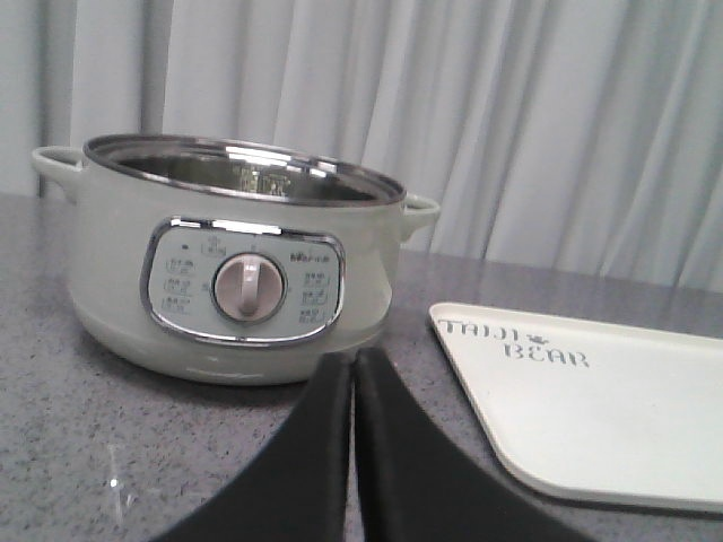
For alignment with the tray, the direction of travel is right.
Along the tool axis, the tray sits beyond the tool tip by 237 millimetres.
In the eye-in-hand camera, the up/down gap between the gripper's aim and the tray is 195 millimetres down.
